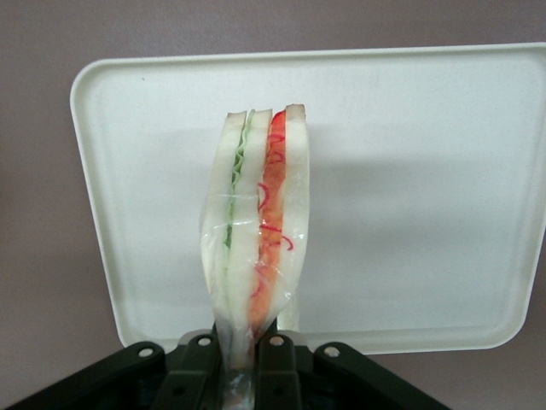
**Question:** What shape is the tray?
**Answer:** Rectangle with rounded corners

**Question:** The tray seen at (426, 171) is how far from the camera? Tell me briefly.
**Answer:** The tray seen at (426, 171) sits 273 mm from the camera.

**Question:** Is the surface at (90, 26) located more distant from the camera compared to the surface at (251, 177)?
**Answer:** Yep.

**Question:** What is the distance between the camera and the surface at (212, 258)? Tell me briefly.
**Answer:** The camera is separated from the surface at (212, 258) by 143 mm.

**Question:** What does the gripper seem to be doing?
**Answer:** Picking up or placing a wrapped sandwich

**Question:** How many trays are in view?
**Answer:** One

